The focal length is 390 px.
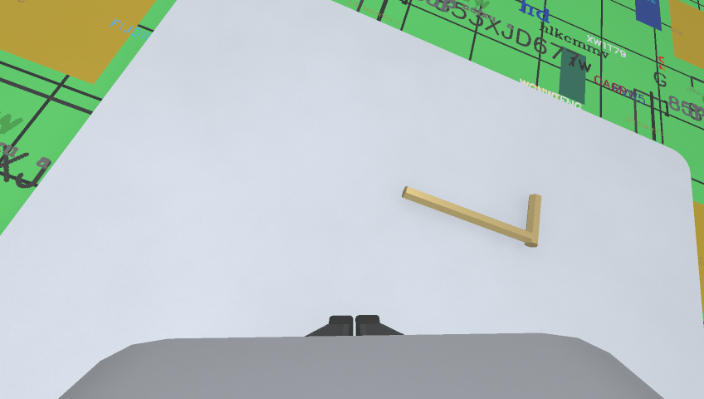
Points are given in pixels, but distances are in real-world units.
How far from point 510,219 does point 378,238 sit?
59 mm

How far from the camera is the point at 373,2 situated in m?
0.198

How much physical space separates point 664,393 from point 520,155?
0.109m

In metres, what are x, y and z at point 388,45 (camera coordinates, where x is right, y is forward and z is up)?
(0.018, 0.186, 0.073)

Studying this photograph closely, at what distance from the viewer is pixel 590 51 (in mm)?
224

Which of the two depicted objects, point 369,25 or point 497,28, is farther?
point 497,28

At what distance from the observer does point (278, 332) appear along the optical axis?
5.05 inches

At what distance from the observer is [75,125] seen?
0.461ft

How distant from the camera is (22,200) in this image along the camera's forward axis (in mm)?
128

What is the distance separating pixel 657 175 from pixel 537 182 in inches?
2.80

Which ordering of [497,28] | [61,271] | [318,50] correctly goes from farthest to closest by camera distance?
[497,28] > [318,50] > [61,271]

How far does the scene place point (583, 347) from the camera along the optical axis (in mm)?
65

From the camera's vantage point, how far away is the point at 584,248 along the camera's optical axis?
0.553ft

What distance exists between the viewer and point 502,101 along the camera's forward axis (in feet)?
0.622

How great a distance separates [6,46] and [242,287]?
126 millimetres

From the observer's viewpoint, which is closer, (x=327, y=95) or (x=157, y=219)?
(x=157, y=219)

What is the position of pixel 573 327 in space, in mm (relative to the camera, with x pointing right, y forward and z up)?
(87, 154, -50)
